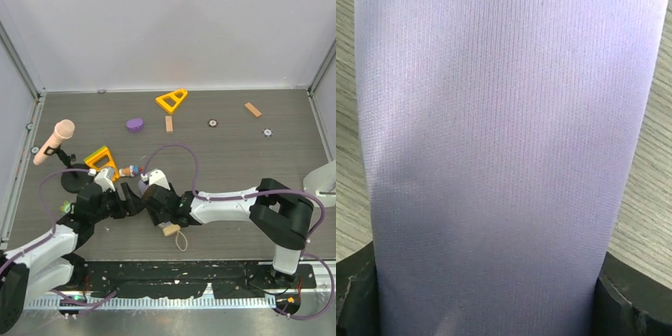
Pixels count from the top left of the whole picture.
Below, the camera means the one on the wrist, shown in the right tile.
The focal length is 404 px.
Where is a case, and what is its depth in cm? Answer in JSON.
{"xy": [511, 150], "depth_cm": 7.7}
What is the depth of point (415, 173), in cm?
7.9
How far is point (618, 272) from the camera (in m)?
0.099
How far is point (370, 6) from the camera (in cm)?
7.2
